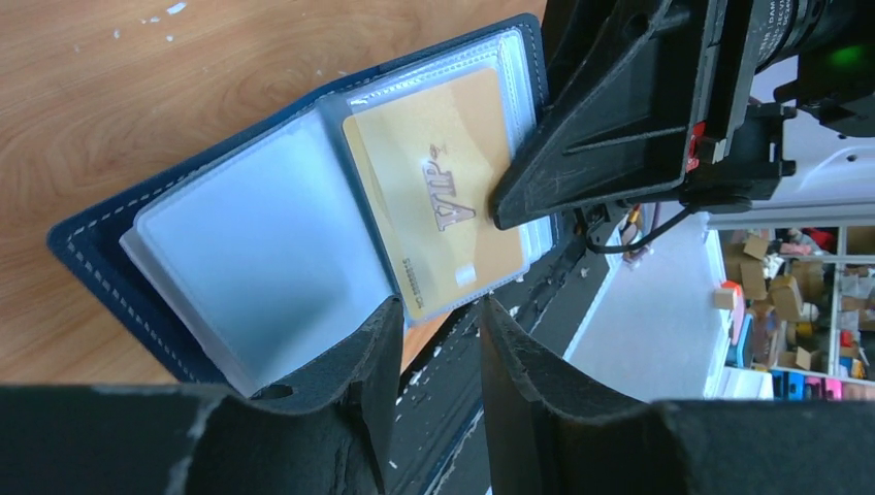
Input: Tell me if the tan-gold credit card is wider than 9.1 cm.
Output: No.
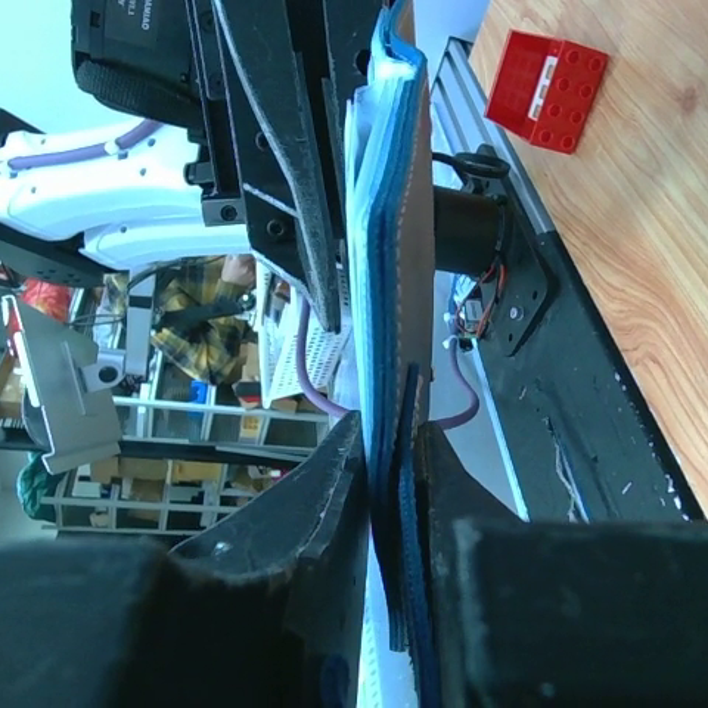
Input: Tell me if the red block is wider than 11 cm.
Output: No.
